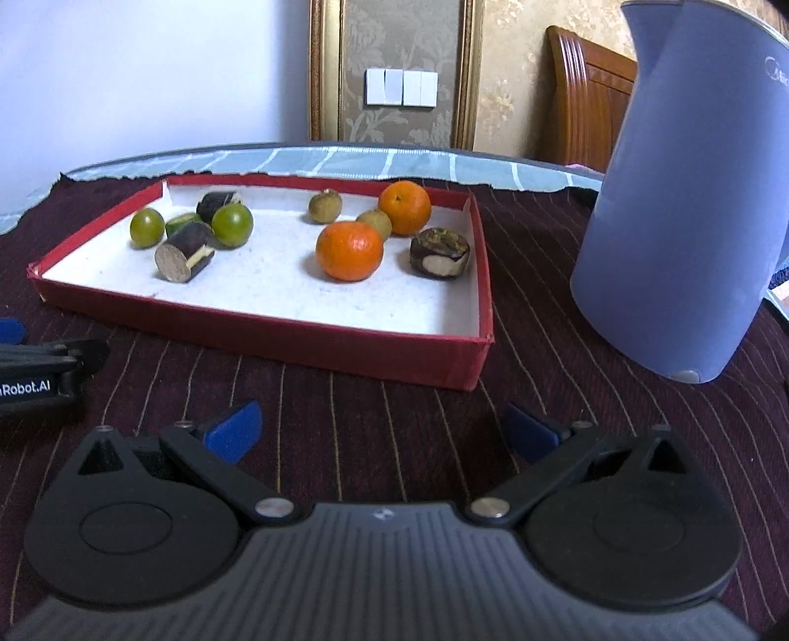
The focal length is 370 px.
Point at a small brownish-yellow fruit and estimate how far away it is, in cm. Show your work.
Pixel: (379, 214)
Endpoints: (364, 212), (391, 232)
Size in pixels = √((391 − 364)² + (232 − 212)²) = 34 px
Physical size ≈ 2.4 cm
Depth = focal length × physical size ÷ size in pixels = 370 × 2.4 ÷ 34 = 26.1 cm
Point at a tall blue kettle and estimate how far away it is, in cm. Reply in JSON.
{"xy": [683, 245], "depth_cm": 14.5}
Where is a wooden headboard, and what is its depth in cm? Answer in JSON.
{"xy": [595, 79], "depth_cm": 76.0}
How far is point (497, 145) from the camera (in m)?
0.94
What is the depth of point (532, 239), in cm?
30.4
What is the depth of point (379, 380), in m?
0.17
